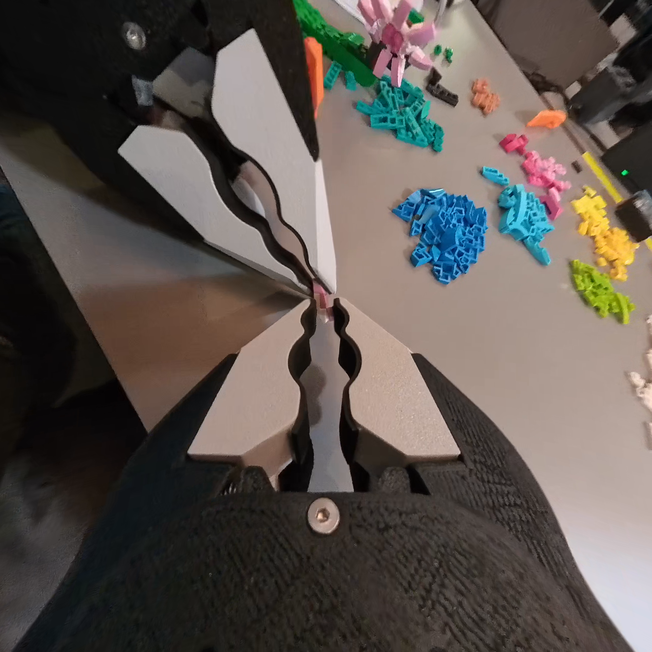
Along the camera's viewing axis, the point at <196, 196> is 4.4 inches out.
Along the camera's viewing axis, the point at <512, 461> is 2.5 inches out.
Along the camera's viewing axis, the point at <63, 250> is 4.8 inches out.
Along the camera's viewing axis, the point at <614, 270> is 12.0 inches out.
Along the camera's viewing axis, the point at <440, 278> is 7.9 inches out.
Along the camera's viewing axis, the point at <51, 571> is 6.2 inches out.
